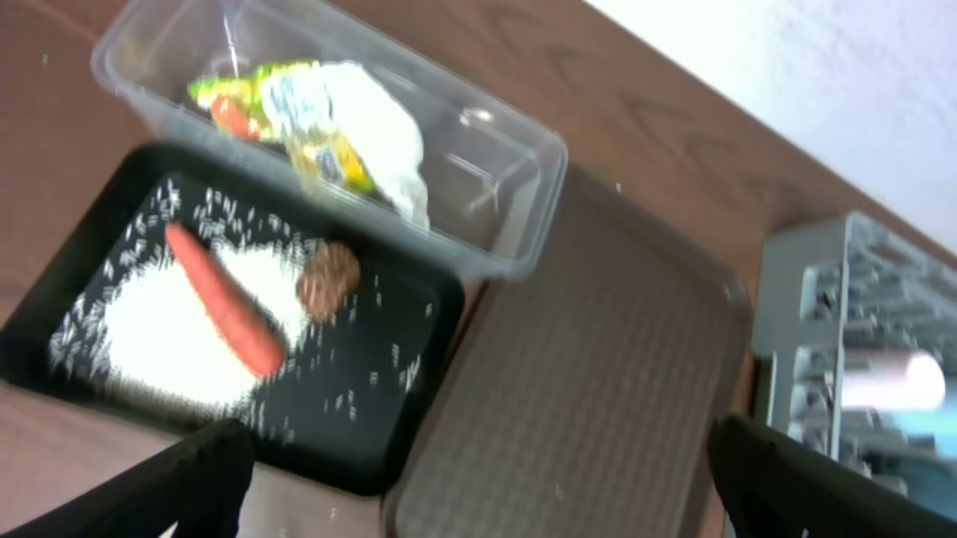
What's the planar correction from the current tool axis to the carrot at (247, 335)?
left: 17.0 cm, down: 12.5 cm
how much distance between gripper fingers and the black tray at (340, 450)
32.9 cm
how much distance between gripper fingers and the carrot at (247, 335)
30.8 cm
